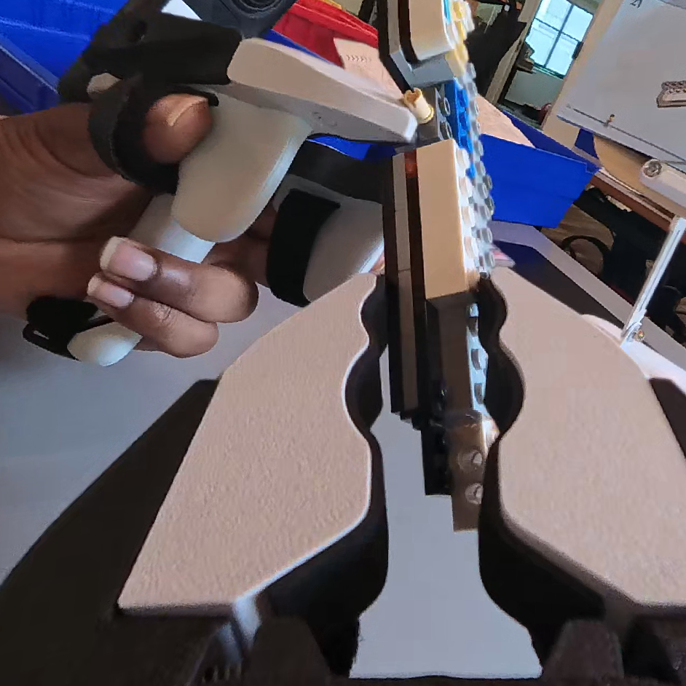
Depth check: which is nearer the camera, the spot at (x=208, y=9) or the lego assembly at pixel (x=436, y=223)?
lego assembly at pixel (x=436, y=223)
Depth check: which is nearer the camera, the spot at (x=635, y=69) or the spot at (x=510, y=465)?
spot at (x=510, y=465)
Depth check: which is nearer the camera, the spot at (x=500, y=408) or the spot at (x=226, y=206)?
spot at (x=500, y=408)
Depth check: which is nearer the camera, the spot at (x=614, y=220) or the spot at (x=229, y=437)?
spot at (x=229, y=437)
